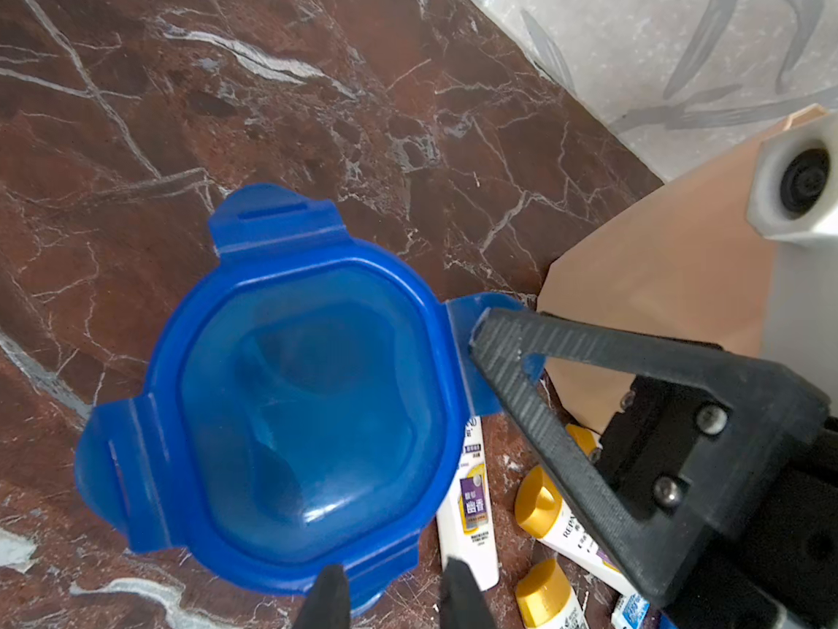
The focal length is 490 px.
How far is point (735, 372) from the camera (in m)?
0.126
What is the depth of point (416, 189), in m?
0.362
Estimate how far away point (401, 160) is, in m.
0.361
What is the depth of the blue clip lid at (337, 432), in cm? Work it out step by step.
True size ≈ 8.8 cm
Endpoints: (160, 338), (446, 490)
Apparent size = √((446 − 160)² + (490 − 338)²) = 324 px
Distance = focal length × true size ÷ apparent size = 490 × 8.8 ÷ 324 = 13.3 cm
